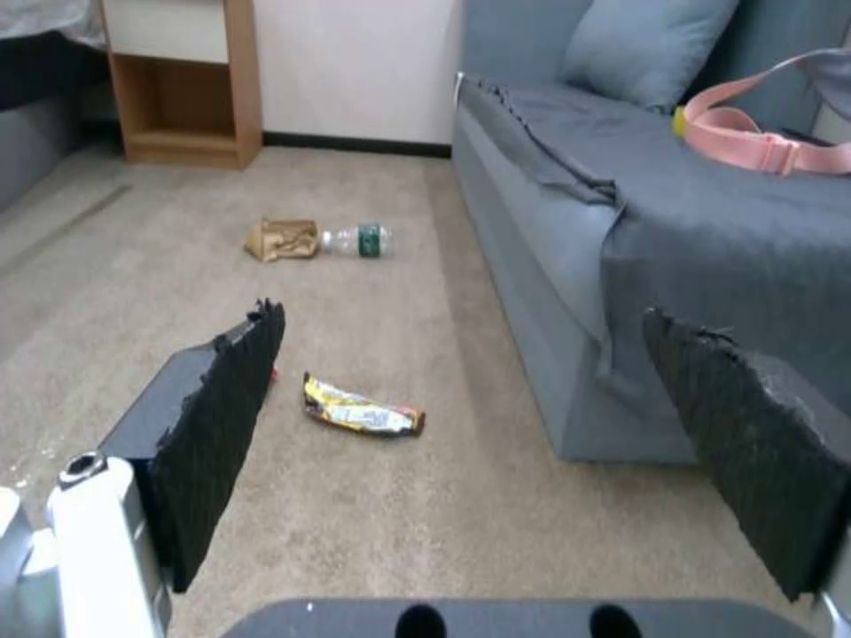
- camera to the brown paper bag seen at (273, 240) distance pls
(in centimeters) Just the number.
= 107.0
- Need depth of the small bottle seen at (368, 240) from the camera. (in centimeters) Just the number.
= 110.3
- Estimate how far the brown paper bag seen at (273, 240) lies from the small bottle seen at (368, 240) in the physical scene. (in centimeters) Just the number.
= 23.5
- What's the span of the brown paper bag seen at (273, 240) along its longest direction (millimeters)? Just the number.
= 175
